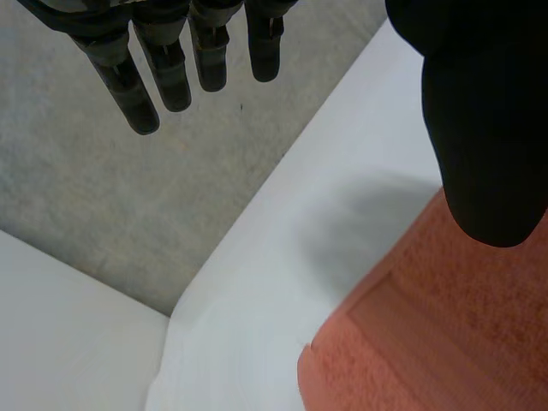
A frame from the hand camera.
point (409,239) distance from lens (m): 0.180
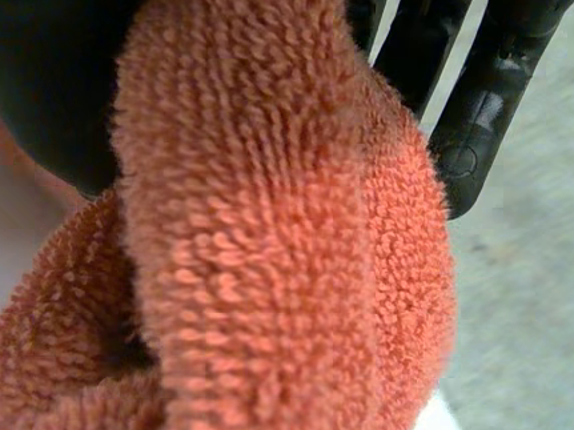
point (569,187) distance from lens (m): 0.494
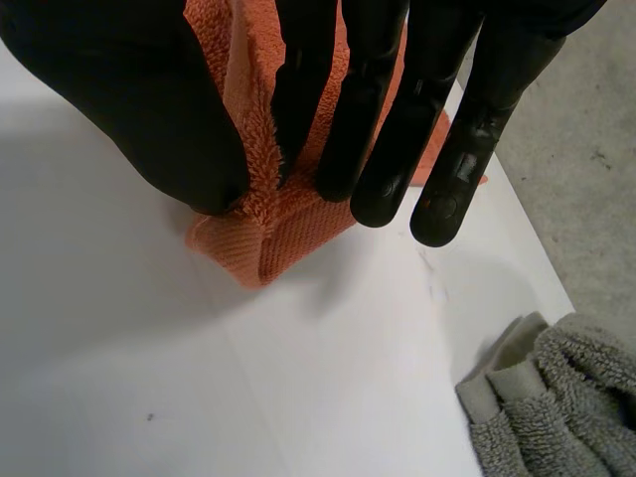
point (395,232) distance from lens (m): 0.232
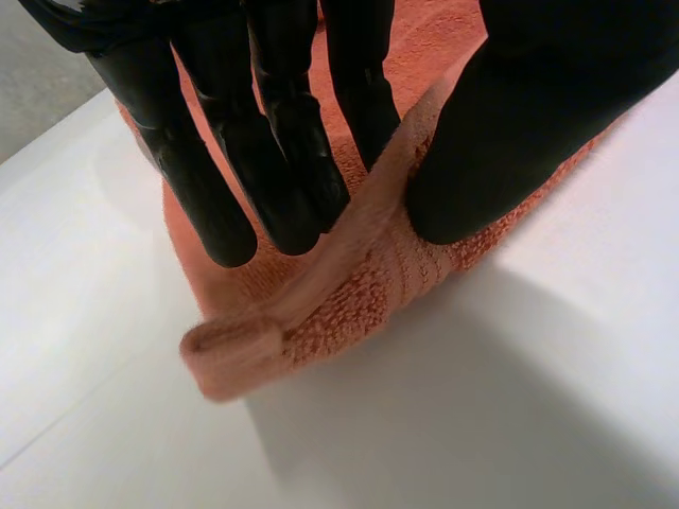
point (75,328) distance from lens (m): 0.225
